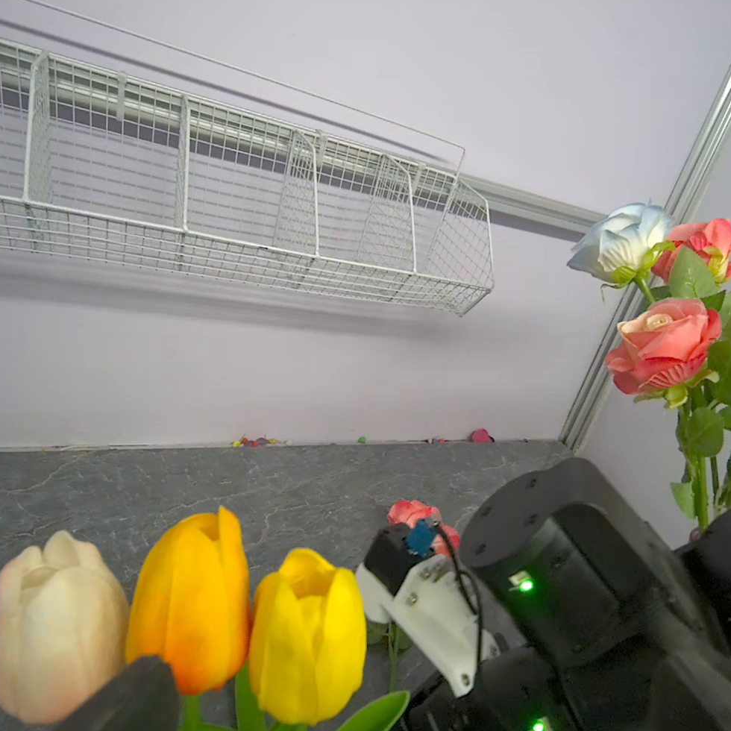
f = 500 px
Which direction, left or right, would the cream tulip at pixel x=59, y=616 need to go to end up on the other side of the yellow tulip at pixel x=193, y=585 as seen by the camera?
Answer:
right
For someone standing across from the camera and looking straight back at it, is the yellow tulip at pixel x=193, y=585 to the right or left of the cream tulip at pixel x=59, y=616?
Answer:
left
